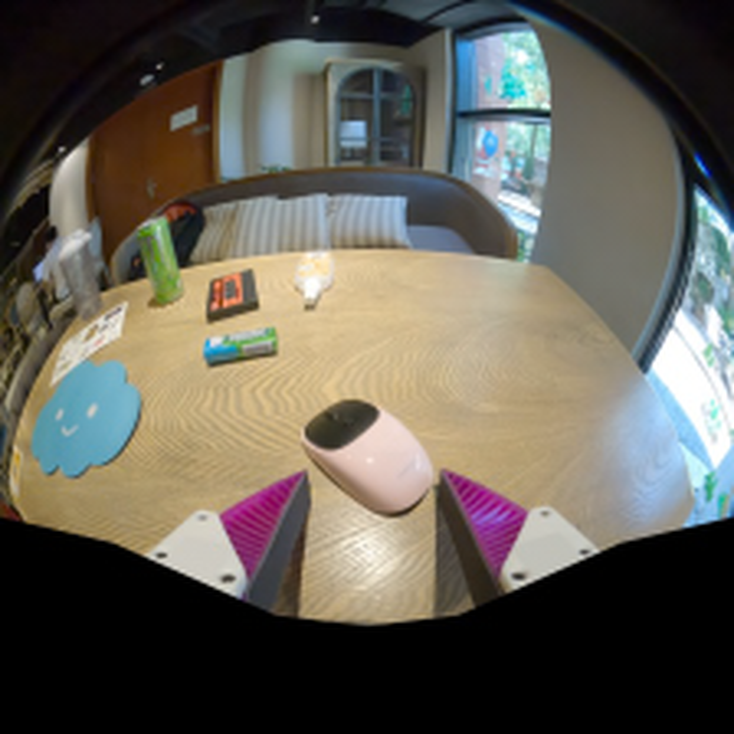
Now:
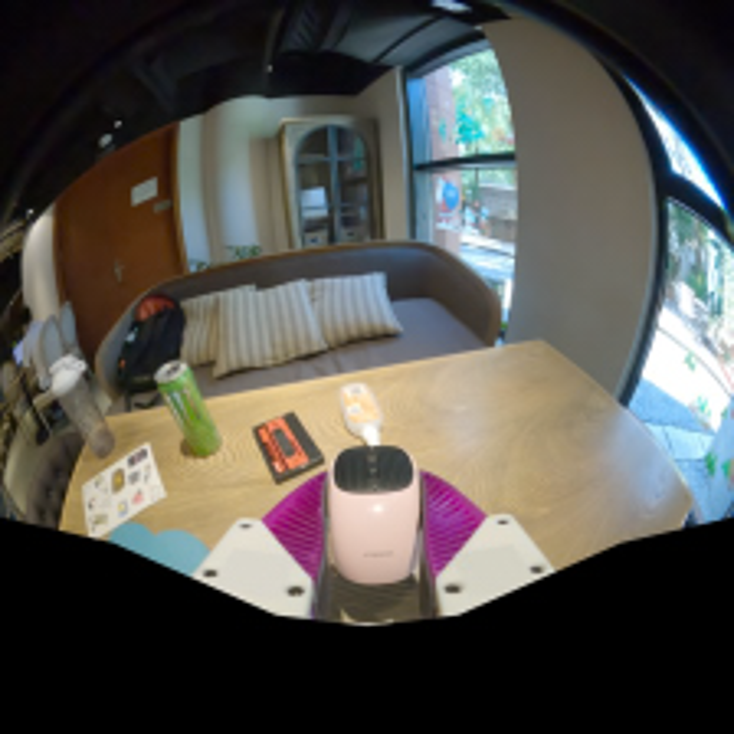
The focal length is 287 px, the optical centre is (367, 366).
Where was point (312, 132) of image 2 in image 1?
[358, 72]
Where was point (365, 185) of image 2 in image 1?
[409, 126]
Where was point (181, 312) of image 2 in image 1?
[202, 218]
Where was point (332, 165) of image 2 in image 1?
[375, 102]
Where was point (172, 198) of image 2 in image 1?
[211, 123]
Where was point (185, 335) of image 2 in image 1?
[201, 237]
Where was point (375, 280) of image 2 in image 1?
[394, 201]
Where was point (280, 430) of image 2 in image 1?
[232, 281]
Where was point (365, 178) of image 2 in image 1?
[410, 120]
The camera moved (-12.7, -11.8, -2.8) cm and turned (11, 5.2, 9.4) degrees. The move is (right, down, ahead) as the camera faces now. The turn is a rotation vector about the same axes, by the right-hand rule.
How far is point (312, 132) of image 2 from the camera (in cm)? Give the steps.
In image 1: (358, 72)
Lens distortion: too large to triangulate
Depth ≈ 174.8 cm
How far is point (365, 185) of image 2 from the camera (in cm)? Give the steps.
In image 1: (409, 126)
Lens distortion: too large to triangulate
Depth ≈ 223.9 cm
